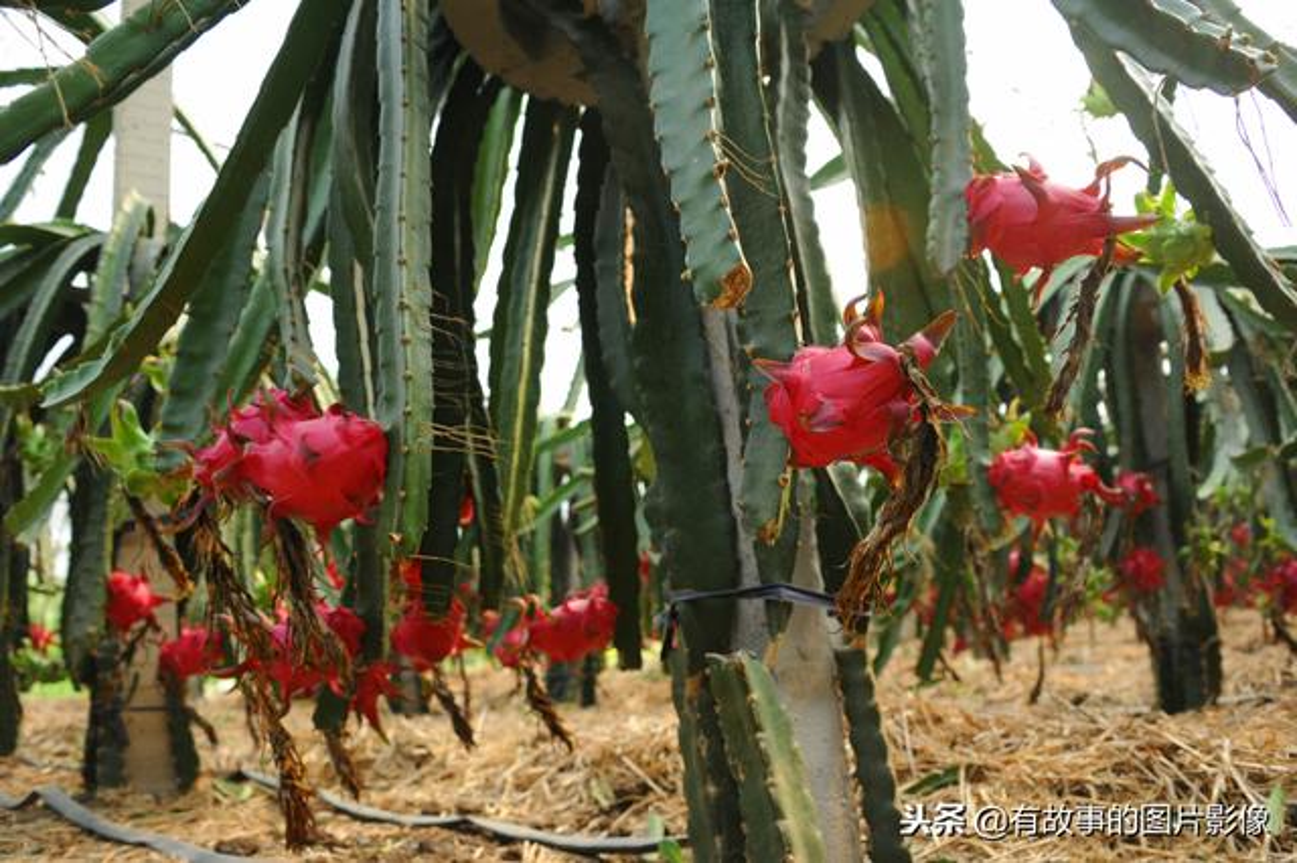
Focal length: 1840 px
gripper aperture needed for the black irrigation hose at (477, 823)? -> It measures about 2cm.
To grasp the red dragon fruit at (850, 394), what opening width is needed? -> Close to 10cm.
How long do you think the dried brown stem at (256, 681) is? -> Approximately 27cm.
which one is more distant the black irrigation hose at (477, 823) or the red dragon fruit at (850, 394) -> I think the black irrigation hose.
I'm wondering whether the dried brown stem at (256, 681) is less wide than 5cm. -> yes
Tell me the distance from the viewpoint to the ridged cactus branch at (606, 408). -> It's roughly 175cm from the lens.
